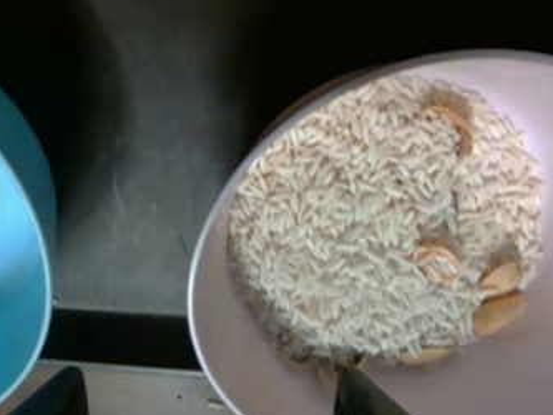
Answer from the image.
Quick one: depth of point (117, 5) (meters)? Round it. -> 0.14 metres.
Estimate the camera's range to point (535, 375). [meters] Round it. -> 0.17 metres.
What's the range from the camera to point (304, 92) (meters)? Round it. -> 0.16 metres.
